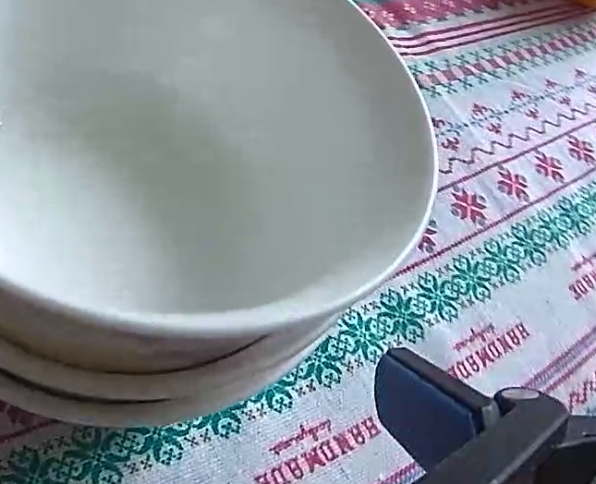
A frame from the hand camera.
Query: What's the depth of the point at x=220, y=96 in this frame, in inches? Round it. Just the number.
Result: 6
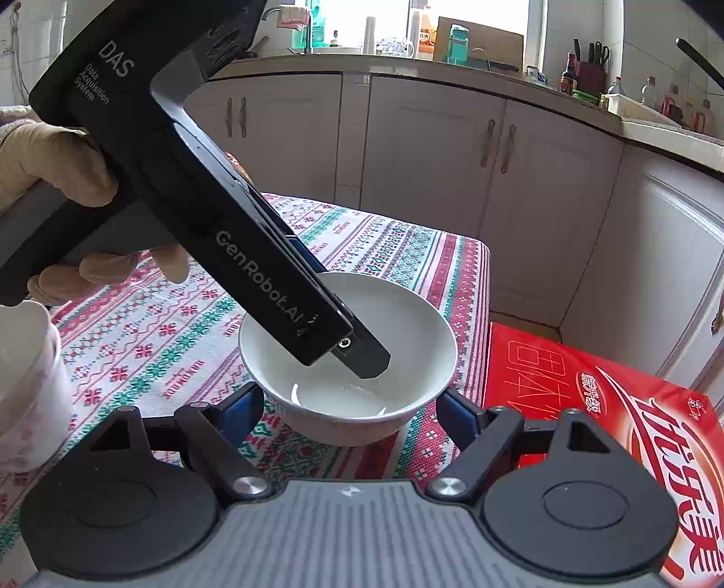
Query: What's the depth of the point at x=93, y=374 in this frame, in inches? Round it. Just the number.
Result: 8
